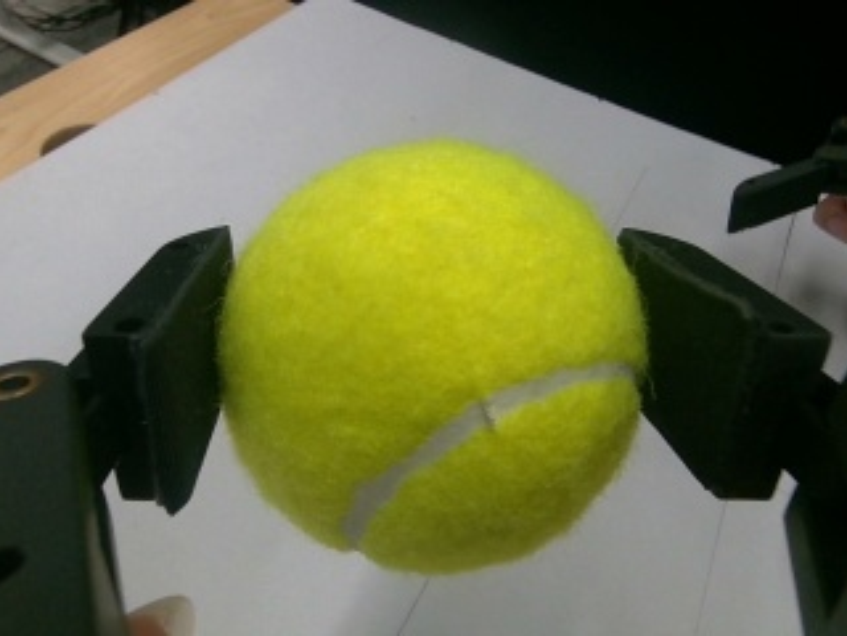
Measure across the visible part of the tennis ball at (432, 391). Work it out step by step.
Actual size ≈ 5.4 cm
Edge pixels: (432, 141), (432, 573)
Size in the image = 573 − 141 = 432 px
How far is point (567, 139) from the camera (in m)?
0.40
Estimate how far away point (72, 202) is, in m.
0.31
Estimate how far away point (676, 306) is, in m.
0.09
